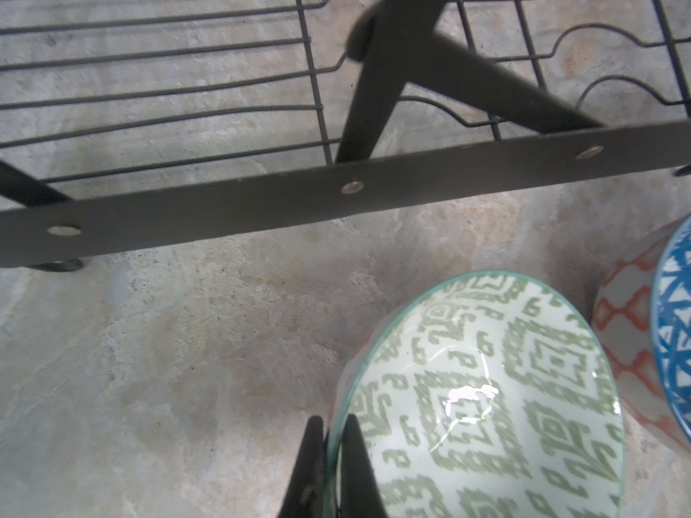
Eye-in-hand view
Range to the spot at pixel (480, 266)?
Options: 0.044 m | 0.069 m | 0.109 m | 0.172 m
0.172 m
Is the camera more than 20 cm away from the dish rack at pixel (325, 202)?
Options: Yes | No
No
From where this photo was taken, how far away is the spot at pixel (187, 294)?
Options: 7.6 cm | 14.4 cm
14.4 cm
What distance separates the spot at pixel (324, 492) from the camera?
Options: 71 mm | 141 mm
71 mm
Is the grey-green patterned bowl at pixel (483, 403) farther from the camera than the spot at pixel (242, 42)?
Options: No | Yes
No
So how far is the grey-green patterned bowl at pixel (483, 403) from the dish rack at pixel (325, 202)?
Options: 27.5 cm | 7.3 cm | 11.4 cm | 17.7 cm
11.4 cm
